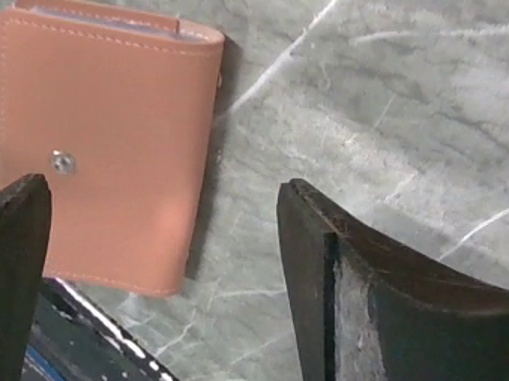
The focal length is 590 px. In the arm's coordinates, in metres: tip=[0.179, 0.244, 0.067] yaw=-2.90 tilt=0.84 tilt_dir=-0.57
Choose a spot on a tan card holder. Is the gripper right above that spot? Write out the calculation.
Tan card holder: pixel (101, 104)
Going straight down, the gripper lands at: (286, 124)
Gap right in the image ≈ -0.050 m
Gap up in the image ≈ 0.005 m
Image right, in the arm's axes = (cos(yaw), sin(yaw)) = (cos(-2.90), sin(-2.90)) = (-0.971, -0.239)
Image up, in the arm's axes = (-sin(yaw), cos(yaw)) = (0.239, -0.971)
Move = gap right × image right + gap up × image up = -0.050 × (-0.971, -0.239) + 0.005 × (0.239, -0.971) = (0.050, 0.007) m
Goal = tip + move = (0.179, 0.244) + (0.050, 0.007) = (0.229, 0.251) m
Length of the move = √(0.050² + 0.007²) = 0.050 m
Lined up (within 0.02 m)? 0.050 ≥ 0.02, so no
